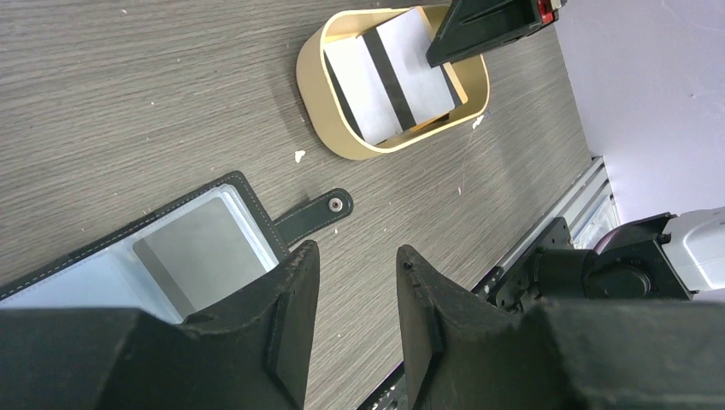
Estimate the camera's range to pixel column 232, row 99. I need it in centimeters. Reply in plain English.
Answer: The z-distance from the camera to pixel column 232, row 99 is 24.1cm.
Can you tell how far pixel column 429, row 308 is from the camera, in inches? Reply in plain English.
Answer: Looking through the camera, pixel column 429, row 308 is about 3.2in away.
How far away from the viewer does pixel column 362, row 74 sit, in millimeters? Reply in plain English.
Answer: Measured from the camera, pixel column 362, row 74 is 296mm away.
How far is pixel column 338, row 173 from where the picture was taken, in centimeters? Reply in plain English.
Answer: Relative to the camera, pixel column 338, row 173 sits at a depth of 28.7cm.
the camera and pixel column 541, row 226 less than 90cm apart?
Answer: yes
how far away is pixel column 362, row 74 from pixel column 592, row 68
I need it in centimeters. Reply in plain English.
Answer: The actual distance between pixel column 592, row 68 and pixel column 362, row 74 is close to 46.6cm.
